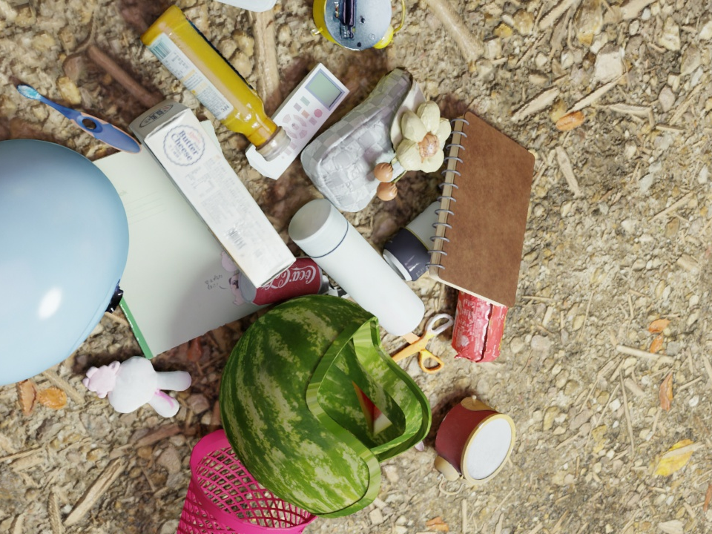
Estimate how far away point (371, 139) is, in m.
0.762
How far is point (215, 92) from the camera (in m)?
0.716
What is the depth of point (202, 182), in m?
0.725
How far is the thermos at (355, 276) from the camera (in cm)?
88.2
